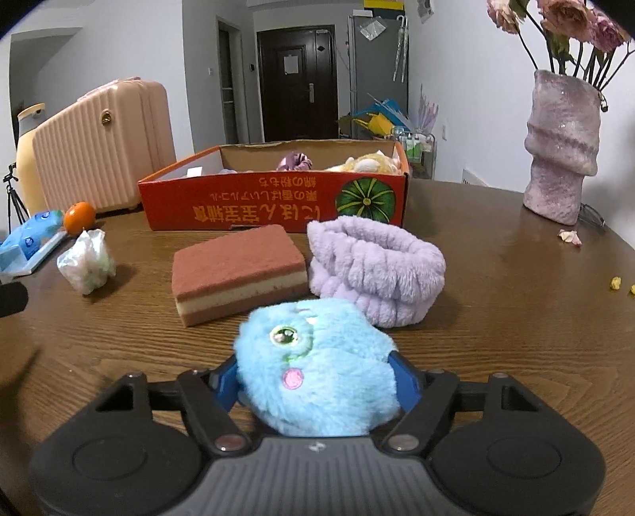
<question>If the sponge were moved to exactly where the blue plush toy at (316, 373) is, would it look smaller in the photo?
[A] yes
[B] no</question>
<answer>B</answer>
<question>If you slide a card upward over the picture from the bottom, which of the sponge or the blue plush toy disappears later?
[A] the blue plush toy
[B] the sponge</question>
<answer>B</answer>
<question>Suppose we store range-from-camera for the blue plush toy and the sponge. Which gets the minimum of the two ranges, the sponge or the blue plush toy?
[A] the sponge
[B] the blue plush toy</question>
<answer>B</answer>
